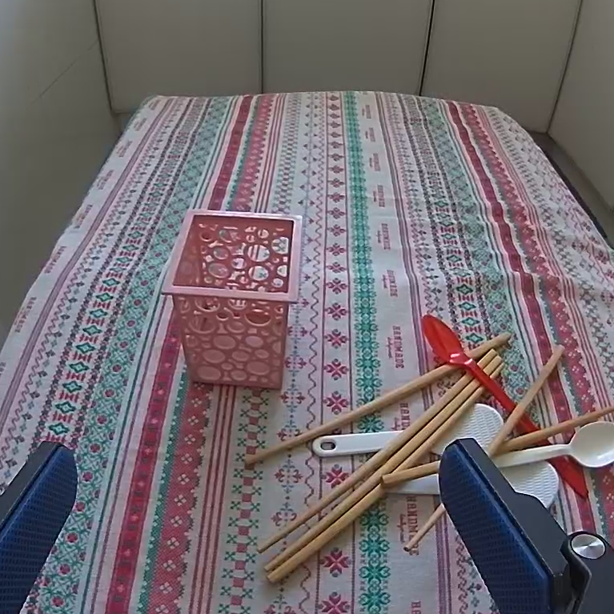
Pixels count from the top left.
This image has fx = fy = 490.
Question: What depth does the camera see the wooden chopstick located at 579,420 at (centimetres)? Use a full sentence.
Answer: From where the picture was taken, the wooden chopstick located at 579,420 is about 31.0 centimetres away.

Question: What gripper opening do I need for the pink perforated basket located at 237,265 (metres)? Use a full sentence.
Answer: The pink perforated basket located at 237,265 is roughly 0.071 metres across.

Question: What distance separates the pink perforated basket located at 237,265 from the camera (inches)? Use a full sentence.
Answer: The camera is separated from the pink perforated basket located at 237,265 by 13.8 inches.

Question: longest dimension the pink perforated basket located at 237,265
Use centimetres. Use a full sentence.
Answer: At its longest, the pink perforated basket located at 237,265 measures roughly 11.7 centimetres.

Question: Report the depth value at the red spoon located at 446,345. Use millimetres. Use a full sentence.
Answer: From the lens, the red spoon located at 446,345 is about 357 millimetres away.

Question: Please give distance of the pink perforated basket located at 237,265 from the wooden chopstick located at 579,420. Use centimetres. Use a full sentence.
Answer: Taking depth into account, the pink perforated basket located at 237,265 and the wooden chopstick located at 579,420 are 28.5 centimetres apart.

